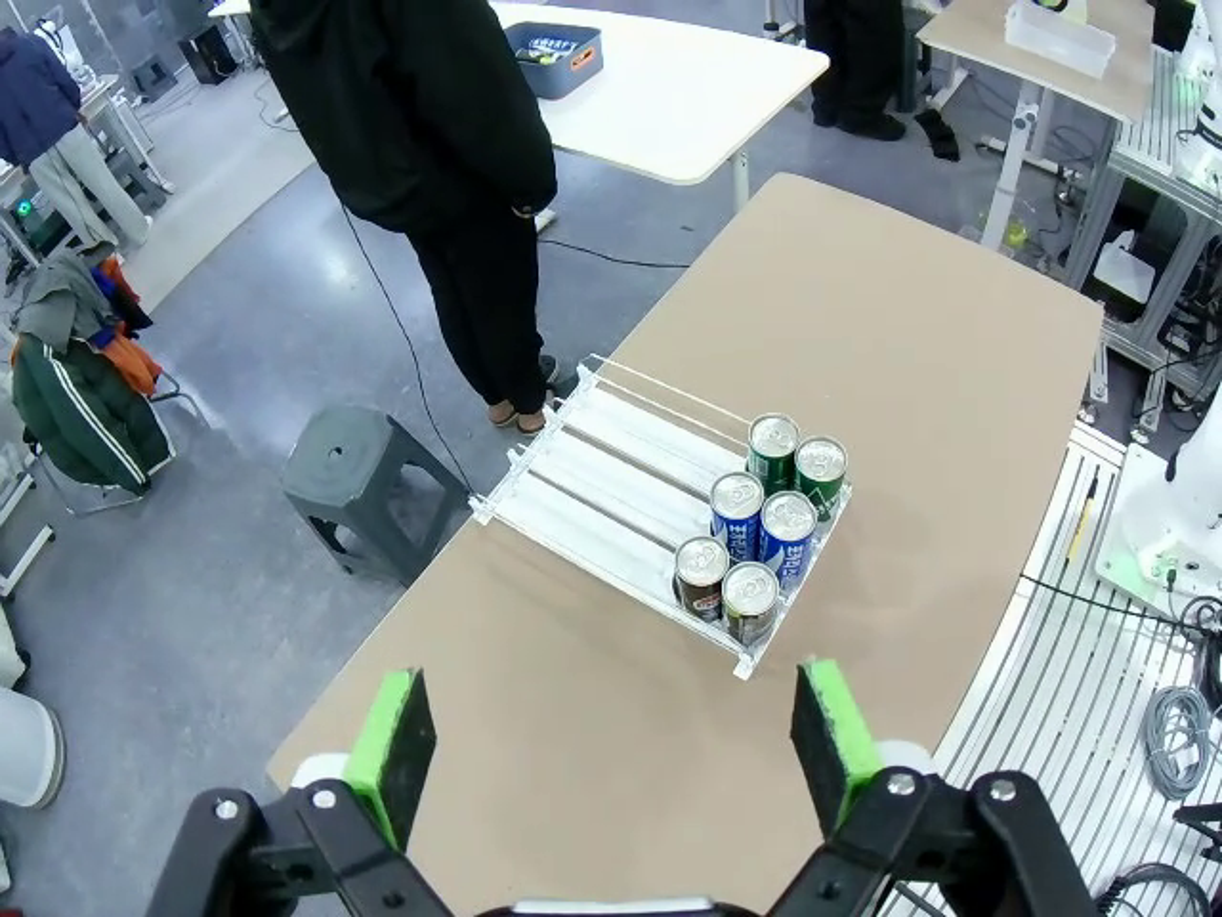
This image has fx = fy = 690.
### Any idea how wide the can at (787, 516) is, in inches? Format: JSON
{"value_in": 1.9}

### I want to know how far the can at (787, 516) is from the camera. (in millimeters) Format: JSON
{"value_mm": 618}

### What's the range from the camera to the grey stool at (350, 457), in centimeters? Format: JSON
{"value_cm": 150.0}

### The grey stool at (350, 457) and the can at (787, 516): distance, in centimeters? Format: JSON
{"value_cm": 117.1}

